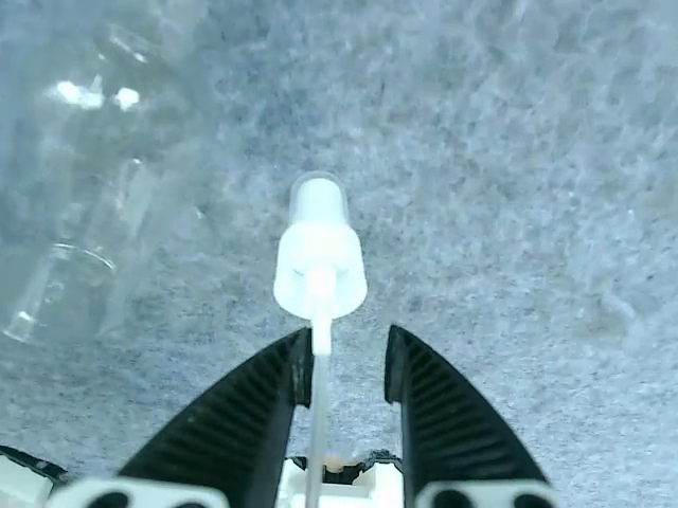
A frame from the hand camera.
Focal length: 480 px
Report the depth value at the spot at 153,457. The camera is 3.2 inches from the spot at 153,457.
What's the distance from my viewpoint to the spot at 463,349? It's 7.6 inches away.
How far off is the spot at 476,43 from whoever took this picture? About 4.6 inches from the camera.
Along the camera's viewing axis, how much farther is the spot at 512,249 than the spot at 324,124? My estimate is 1.0 inches.
